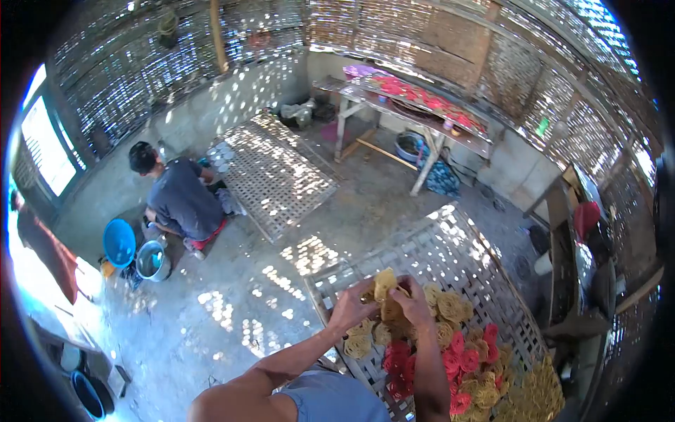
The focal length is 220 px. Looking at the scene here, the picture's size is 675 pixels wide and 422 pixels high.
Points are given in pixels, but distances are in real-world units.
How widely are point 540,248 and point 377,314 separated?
1.96 metres

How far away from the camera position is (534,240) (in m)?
1.40

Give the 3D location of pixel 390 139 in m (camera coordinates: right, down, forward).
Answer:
(0.513, -0.683, 2.026)

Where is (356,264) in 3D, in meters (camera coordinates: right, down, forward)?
(0.046, 0.149, 0.559)

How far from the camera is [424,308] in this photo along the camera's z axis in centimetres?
40.9

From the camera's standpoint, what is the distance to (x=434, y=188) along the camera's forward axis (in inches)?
71.35

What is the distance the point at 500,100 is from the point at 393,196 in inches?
52.82

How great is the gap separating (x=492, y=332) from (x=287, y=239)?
1.37 metres

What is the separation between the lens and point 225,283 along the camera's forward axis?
4.152 feet

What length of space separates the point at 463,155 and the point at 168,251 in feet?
8.97

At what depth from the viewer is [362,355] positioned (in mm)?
424

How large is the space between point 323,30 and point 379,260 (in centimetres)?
229.9

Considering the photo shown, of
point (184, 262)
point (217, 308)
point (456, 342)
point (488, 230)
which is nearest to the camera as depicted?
point (456, 342)

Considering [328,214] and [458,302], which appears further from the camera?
[328,214]

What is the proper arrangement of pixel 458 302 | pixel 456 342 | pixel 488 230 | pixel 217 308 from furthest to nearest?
1. pixel 488 230
2. pixel 217 308
3. pixel 458 302
4. pixel 456 342

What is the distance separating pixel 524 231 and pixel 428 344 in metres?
1.95

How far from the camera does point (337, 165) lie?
1861 millimetres

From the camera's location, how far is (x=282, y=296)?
1.26 metres

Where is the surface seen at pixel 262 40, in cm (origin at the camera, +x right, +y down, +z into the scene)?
(-70.9, -155.9, 146.9)

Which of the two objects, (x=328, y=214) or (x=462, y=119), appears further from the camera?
(x=328, y=214)

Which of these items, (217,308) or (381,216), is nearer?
(217,308)

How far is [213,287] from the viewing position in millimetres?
1237

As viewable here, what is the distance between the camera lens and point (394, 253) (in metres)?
0.59
